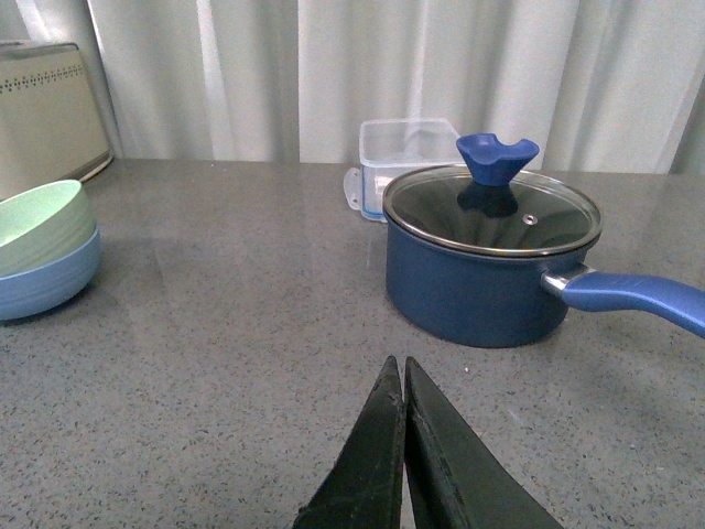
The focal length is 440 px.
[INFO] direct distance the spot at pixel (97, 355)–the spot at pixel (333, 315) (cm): 18.0
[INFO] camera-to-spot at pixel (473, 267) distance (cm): 28.8
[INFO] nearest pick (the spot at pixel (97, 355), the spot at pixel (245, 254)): spot at pixel (97, 355)
